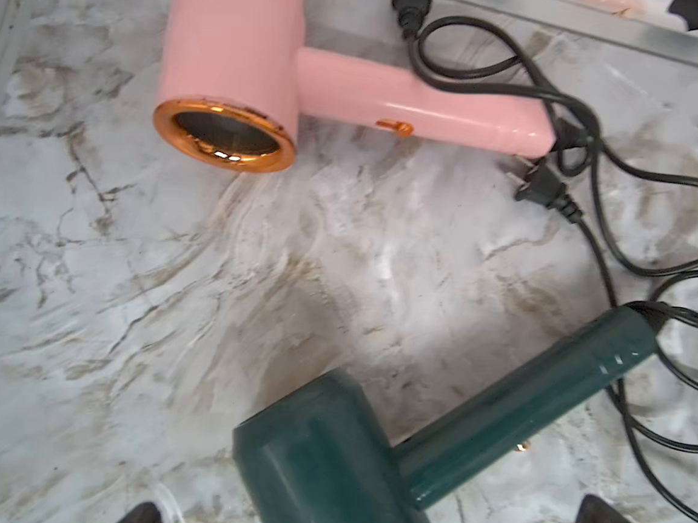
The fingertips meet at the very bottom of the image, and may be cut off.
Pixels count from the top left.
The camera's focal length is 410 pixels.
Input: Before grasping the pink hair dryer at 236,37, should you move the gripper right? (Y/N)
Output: N
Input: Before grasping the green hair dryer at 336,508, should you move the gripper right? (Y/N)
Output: N
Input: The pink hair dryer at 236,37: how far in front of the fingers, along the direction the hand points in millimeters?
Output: 171
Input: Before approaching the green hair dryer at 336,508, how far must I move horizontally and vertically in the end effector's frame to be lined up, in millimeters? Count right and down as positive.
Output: -15, 77
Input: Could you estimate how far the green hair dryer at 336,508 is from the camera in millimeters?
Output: 183
